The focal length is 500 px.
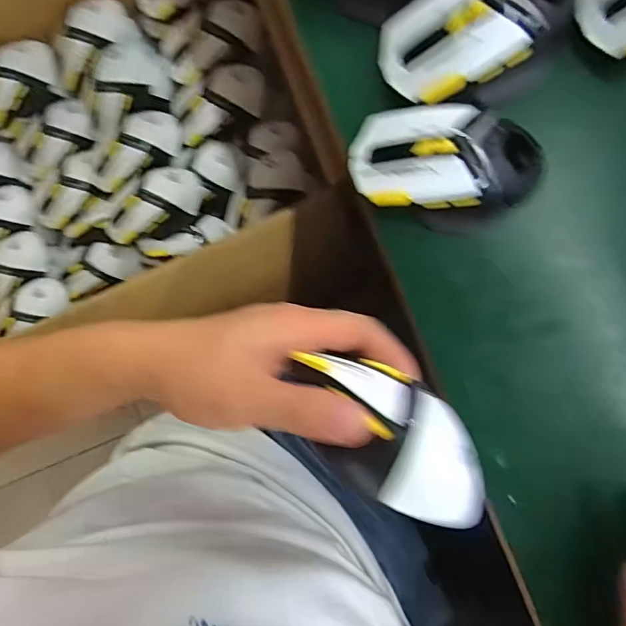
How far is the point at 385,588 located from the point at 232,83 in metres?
0.55

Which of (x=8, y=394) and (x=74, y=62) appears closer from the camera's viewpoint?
(x=8, y=394)

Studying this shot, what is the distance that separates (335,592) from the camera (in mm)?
330

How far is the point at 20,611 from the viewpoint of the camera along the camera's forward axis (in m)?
0.18

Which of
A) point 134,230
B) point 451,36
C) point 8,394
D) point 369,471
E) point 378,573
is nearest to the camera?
point 369,471

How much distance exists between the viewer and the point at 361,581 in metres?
0.36

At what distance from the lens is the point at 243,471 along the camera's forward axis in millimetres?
397

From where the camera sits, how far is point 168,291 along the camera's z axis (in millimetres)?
504

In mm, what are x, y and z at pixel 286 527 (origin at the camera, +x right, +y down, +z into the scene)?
(-20, 155, 347)

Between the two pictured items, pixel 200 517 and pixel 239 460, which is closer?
pixel 200 517

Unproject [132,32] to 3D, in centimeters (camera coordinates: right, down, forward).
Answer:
(-21.3, -32.7, 61.9)

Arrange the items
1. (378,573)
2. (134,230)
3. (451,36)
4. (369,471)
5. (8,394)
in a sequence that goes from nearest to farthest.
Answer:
(369,471) → (8,394) → (451,36) → (378,573) → (134,230)

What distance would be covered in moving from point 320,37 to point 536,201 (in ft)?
1.65

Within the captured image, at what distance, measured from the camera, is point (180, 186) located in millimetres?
587

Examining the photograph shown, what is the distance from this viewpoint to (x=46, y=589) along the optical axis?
7.74 inches

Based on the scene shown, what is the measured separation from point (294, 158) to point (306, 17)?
226 millimetres

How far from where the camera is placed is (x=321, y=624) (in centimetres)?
30.6

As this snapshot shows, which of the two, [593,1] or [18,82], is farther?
[18,82]

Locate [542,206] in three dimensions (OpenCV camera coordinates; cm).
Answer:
(33.1, -15.1, 74.8)

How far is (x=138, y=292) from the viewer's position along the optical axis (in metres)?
0.50

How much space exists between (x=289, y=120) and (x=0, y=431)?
0.47m

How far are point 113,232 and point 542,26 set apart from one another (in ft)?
1.56

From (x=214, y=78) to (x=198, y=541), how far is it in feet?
1.64
